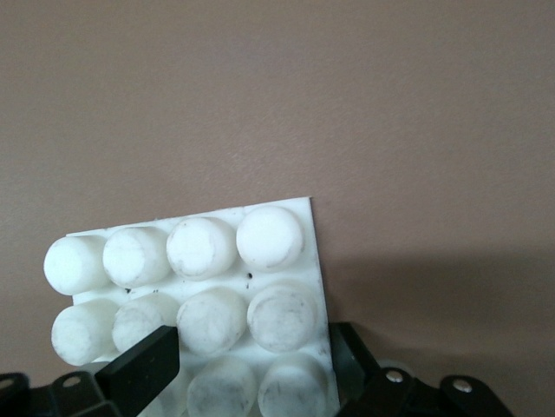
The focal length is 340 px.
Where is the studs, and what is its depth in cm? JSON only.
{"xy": [201, 248], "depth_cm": 13.9}
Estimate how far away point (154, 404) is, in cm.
13.8
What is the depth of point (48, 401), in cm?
9.5
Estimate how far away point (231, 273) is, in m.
0.154
